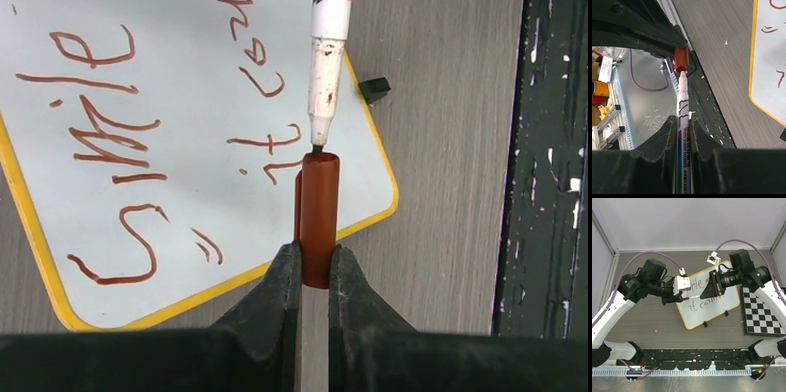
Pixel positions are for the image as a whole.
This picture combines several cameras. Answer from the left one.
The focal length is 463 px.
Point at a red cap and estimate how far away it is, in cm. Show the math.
Location: (319, 208)
Edges: (296, 216), (337, 218)
Apparent size = sqrt((337 - 296)**2 + (218 - 216)**2) = 41 px
Physical size ~ 1.2 cm
Depth = focal length * physical size / apparent size = 463 * 1.2 / 41 = 13.6 cm
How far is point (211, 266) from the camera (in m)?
0.267
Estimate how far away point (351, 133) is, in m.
0.384
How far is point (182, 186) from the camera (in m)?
0.269
